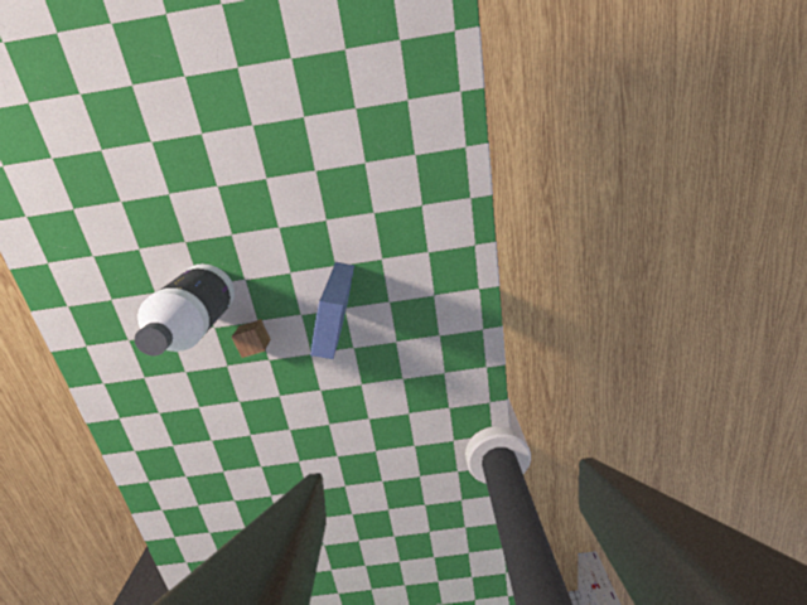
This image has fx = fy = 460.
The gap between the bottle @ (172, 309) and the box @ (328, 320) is 4.5 inches.
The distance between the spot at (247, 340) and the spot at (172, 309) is 4.6 inches.
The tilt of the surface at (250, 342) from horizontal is 0 degrees.
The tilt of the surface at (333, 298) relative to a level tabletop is 89 degrees.
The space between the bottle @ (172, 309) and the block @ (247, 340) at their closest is 1.0 inches.
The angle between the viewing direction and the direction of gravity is 22 degrees.
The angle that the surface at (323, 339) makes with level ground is 0 degrees.
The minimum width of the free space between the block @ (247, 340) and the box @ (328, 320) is 3.4 inches.
